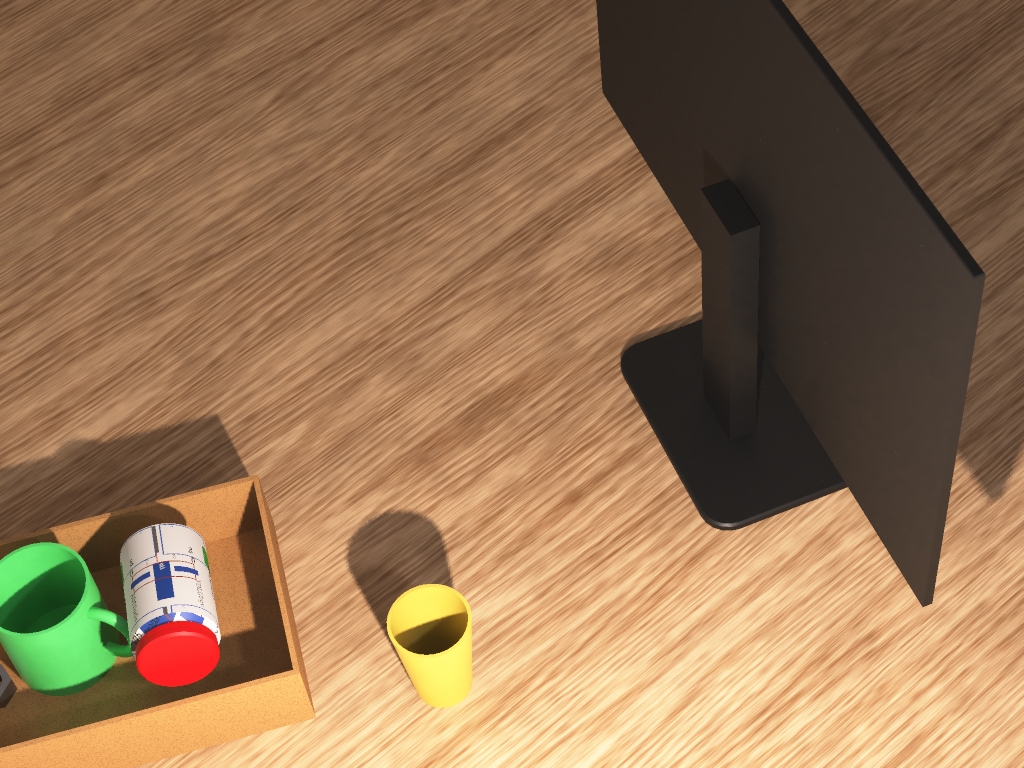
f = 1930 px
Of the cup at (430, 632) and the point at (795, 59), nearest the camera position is the point at (795, 59).
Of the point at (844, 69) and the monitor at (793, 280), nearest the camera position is the monitor at (793, 280).
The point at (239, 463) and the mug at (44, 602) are 21 centimeters apart.
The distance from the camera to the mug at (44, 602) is 165 centimeters.
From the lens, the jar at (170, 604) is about 152 centimeters away.
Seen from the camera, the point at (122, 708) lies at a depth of 160 centimeters.
